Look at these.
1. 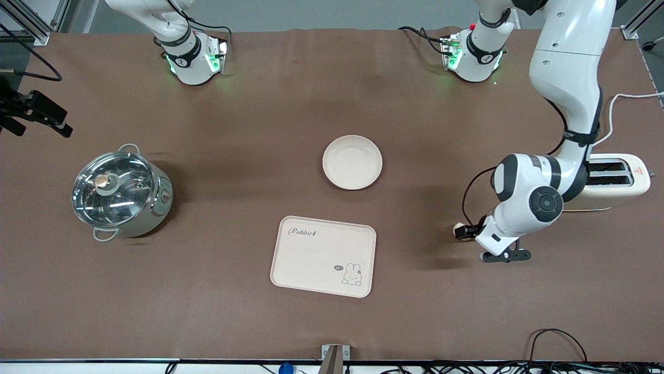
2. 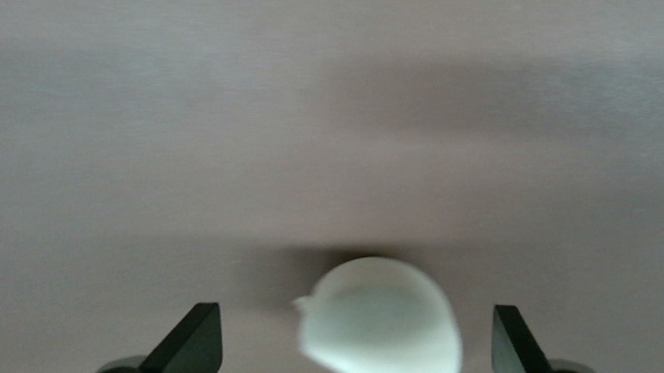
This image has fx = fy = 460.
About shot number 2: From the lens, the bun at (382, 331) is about 0.172 m away.
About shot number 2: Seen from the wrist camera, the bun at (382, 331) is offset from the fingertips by 0.010 m right.
